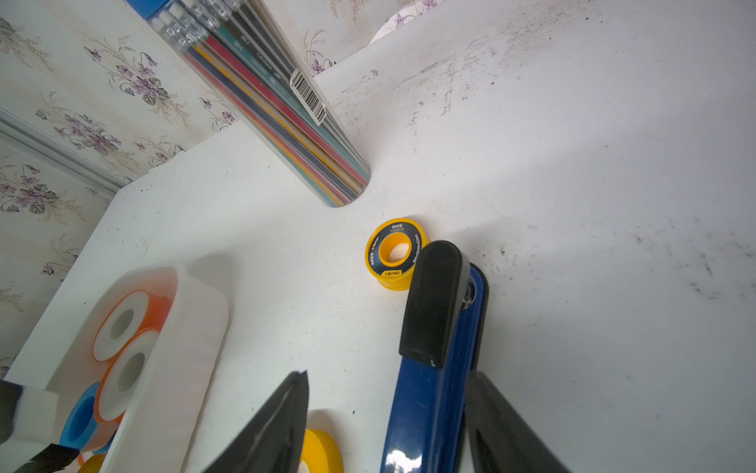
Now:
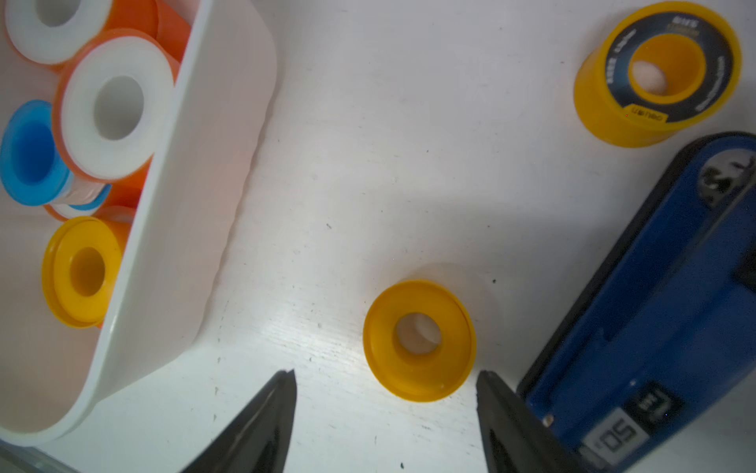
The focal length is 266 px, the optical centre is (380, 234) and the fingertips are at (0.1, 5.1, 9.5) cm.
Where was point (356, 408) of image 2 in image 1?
out of view
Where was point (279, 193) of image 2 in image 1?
[225, 395]
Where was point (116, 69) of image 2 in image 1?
[135, 350]
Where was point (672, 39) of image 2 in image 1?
[394, 235]
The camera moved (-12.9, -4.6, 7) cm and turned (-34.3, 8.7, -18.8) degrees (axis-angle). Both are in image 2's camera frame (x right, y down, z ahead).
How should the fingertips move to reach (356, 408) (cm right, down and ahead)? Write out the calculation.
Same point in image 1: out of view, so can't triangulate
Depth ≈ 15.6 cm
Right of the camera ≈ -1.4 cm
Down from the camera ≈ 9.5 cm
Offset = (right, down, depth) − fingertips = (-1.4, 9.5, 15.6) − (0.1, 5.1, 9.5) = (-1.5, 4.4, 6.1) cm
Is that point where the fingertips would close? no
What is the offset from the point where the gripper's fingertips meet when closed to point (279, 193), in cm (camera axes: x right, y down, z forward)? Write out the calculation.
Same point in image 1: (225, 395)
Lens distortion: small
With the camera's turn undone = (225, 395) rotated by (34.3, -8.7, 18.8) degrees = (167, 166)
Shift in x = 167 − 279 = -112 px
Pixels from centre = 167 − 380 = -213 px
Depth = (focal length × move right − pixels from centre × move ahead) / shift = (266 × (-12.9) − (-213) × 7) / (-112) = (-3431.4 − (-1491)) / (-112) = -1940.4 / (-112) = 17.3 cm
Right of the camera ≈ -6.6 cm
Down from the camera ≈ -2.5 cm
Offset = (right, down, depth) − fingertips = (-6.6, -2.5, 17.3) − (0.1, 5.1, 9.5) = (-6.7, -7.6, 7.8) cm
Is that point where the fingertips would close? no
